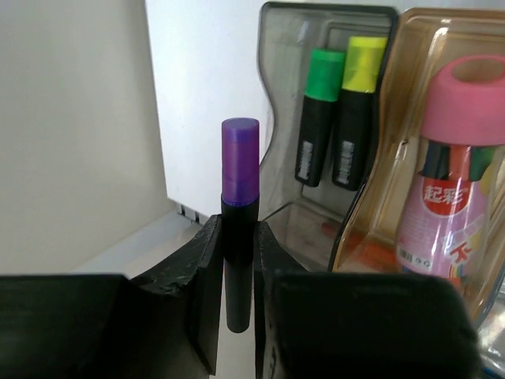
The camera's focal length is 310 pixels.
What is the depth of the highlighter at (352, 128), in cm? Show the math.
True size ≈ 10.2 cm
Edge pixels: (343, 187), (367, 37)
Size in pixels = √((367 - 343)² + (187 - 37)²) = 152 px
Depth = focal length · true size / size in pixels = 310 · 10.2 / 152 = 20.8 cm
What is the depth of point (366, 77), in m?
0.20
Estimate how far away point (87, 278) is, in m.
0.03
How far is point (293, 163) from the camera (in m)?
0.27
